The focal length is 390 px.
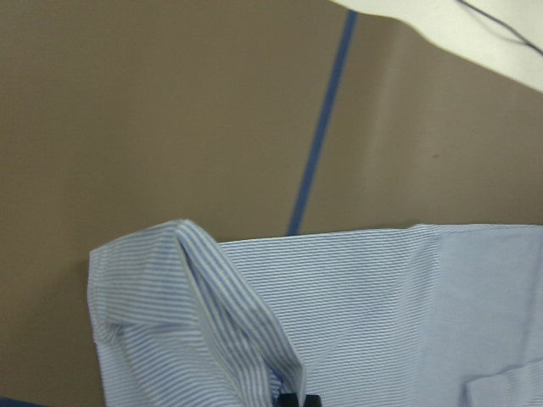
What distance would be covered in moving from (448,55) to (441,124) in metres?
0.091

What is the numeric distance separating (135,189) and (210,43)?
0.157 metres

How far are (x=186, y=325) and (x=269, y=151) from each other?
7.14 inches

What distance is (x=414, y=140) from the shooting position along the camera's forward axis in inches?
16.78

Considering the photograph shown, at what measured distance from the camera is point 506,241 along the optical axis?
43.2 centimetres

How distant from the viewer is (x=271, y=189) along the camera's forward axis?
369mm

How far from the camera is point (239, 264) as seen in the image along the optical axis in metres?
0.345

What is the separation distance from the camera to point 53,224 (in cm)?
31.1

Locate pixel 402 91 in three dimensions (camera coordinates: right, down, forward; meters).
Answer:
(0.143, -0.125, 0.433)

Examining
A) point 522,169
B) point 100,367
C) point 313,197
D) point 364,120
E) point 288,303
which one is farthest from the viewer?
point 522,169

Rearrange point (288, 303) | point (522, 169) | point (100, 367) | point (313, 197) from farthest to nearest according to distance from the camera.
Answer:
point (522, 169), point (313, 197), point (288, 303), point (100, 367)

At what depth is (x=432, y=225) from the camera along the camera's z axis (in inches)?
16.10

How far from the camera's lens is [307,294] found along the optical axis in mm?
357

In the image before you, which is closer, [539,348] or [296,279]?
[296,279]

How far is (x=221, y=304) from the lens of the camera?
27.3 centimetres

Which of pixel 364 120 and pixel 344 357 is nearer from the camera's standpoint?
pixel 344 357

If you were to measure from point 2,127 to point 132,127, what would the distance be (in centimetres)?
9.9

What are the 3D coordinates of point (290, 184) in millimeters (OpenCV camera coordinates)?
(18, -20, 376)

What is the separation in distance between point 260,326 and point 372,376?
154mm

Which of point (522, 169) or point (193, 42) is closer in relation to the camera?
point (193, 42)

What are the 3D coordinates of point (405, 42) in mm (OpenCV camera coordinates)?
(151, -185, 447)

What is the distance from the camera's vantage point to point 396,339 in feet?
1.238

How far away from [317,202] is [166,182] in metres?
0.142
